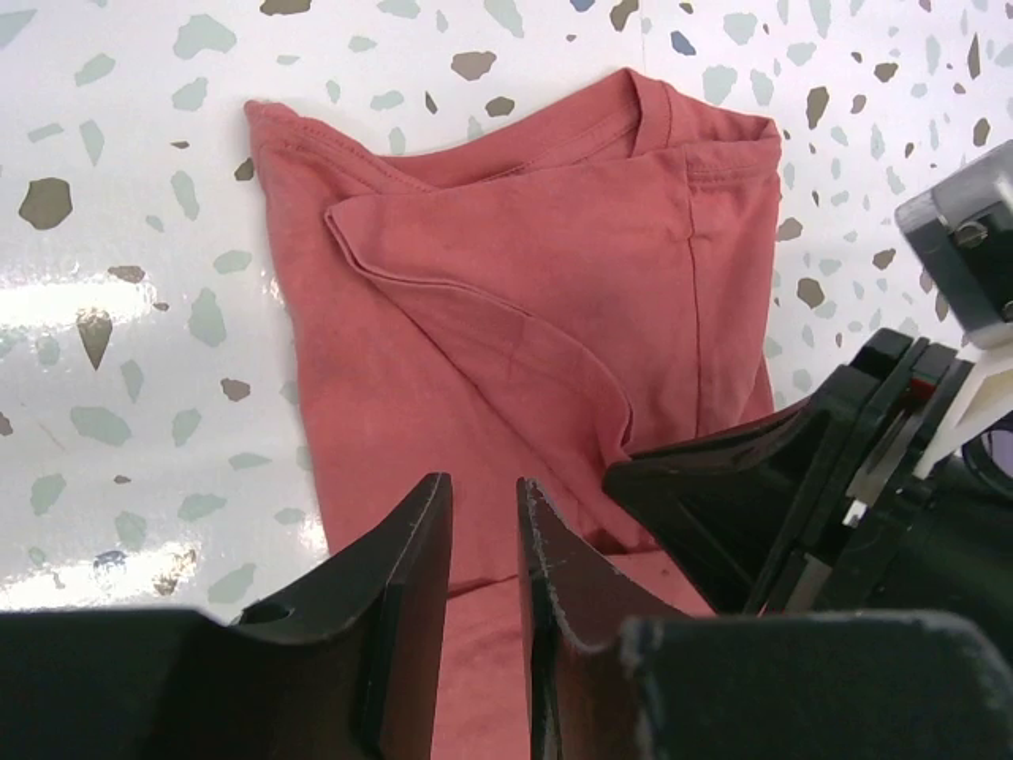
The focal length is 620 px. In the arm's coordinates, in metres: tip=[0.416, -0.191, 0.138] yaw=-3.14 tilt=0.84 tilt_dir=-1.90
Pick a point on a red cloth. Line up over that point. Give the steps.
Red cloth: pixel (532, 300)
Going straight down, the gripper lands at: (395, 426)
Offset right in the picture ≈ 0.059 m
Offset up in the picture ≈ 0.055 m
Picture right, in the arm's axes = (cos(yaw), sin(yaw)) = (cos(-3.14), sin(-3.14)) = (-1.000, -0.002)
Picture up, in the arm's axes = (-sin(yaw), cos(yaw)) = (0.002, -1.000)
Move = offset right × picture right + offset up × picture up = 0.059 × (-1.000, -0.002) + 0.055 × (0.002, -1.000) = (-0.059, -0.055) m
Target = tip + move = (0.416, -0.191) + (-0.059, -0.055) = (0.357, -0.246) m
Distance to move = √((-0.059)² + (-0.055)²) = 0.081 m
Lined up to begin with (within 0.02 m)? 0.081 ≥ 0.02, so no
